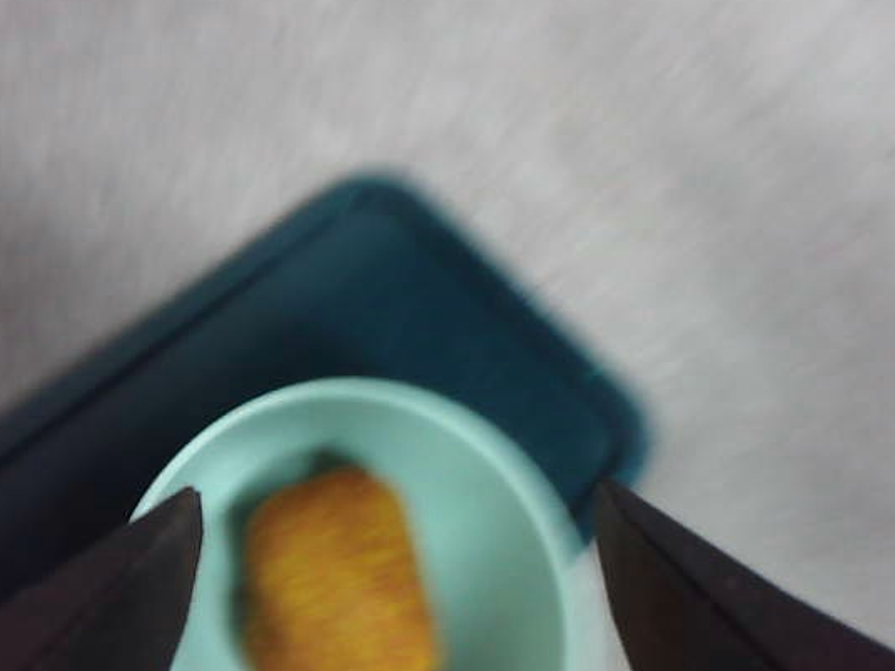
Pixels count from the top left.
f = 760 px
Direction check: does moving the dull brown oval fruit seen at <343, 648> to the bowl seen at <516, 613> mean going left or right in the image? right
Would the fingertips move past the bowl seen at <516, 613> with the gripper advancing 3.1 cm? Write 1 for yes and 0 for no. 0
